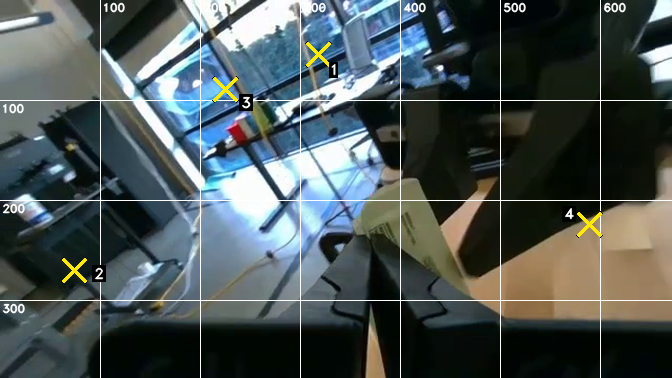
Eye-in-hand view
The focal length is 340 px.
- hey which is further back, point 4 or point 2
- point 2
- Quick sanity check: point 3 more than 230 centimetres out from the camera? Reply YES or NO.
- YES
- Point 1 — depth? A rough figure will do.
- 338 centimetres
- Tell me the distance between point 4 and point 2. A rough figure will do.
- 329 centimetres
